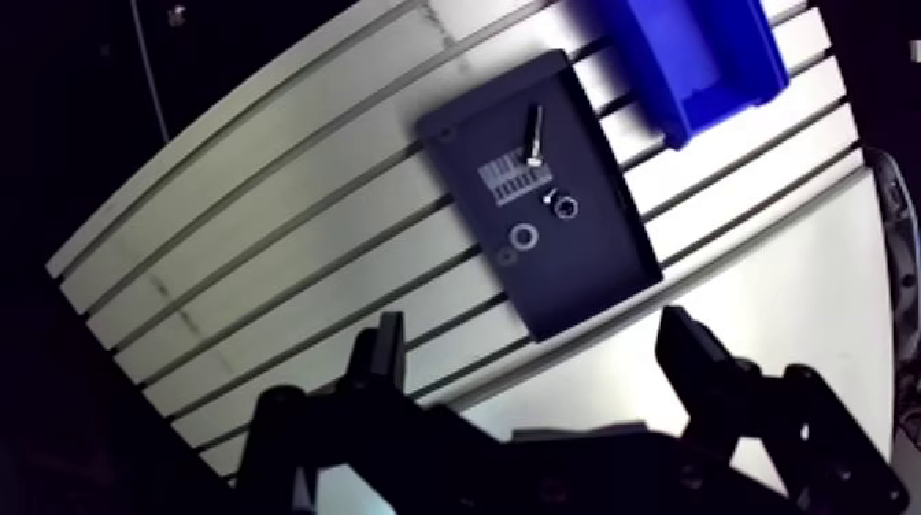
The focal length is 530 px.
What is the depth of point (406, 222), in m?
0.441
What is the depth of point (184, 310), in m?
0.469
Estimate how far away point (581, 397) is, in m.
0.485
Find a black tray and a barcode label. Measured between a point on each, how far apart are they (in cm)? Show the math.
Black tray: at (590, 263), depth: about 44.0 cm
Barcode label: at (513, 180), depth: about 41.4 cm
Offset in the image plane: about 9.7 cm
Depth offset = 44.0 - 41.4 = 2.6 cm
Straight-line distance = sqrt(offset in the image plane^2 + depth offset^2) = sqrt(9.7^2 + 2.6^2) = 10.0 cm
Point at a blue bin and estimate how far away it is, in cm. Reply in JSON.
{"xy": [698, 51], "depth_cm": 37.4}
